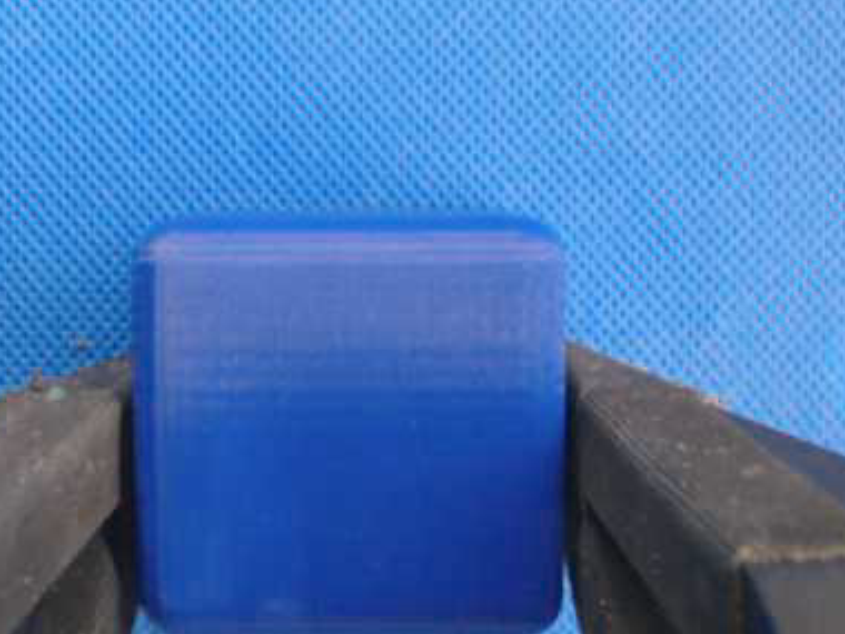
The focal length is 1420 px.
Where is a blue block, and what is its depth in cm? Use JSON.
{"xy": [352, 428], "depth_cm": 13.7}
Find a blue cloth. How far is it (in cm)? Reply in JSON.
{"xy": [763, 45], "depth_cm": 17.0}
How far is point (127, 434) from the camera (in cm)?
14.4
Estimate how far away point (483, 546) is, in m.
0.138
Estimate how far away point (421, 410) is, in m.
0.137
